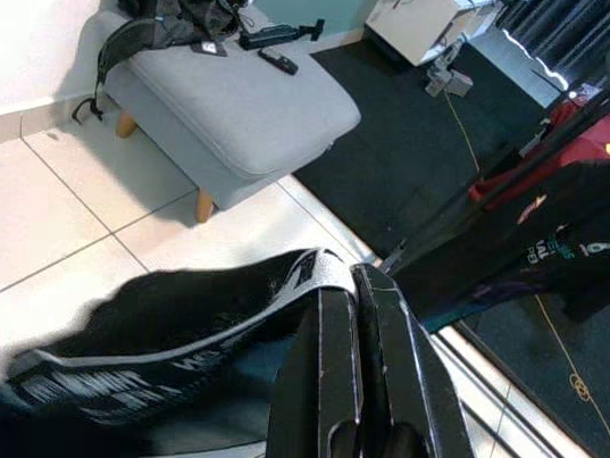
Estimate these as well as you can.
The z-distance from the camera to pixel (601, 205) is 76 cm.
The real-world distance between pixel (47, 136) and pixel (92, 71) is approximately 19 cm.
Pixel (86, 173) and pixel (601, 205) sit about 109 cm from each other.
From the viewpoint of this photo, pixel (239, 330) is 11 cm away.
The distance between the lens and pixel (86, 173) is 112 cm.
Between pixel (239, 330) and pixel (442, 308), the distance is 100 cm.
Compared with pixel (47, 136), pixel (350, 236) is farther from the lens by 33 cm.
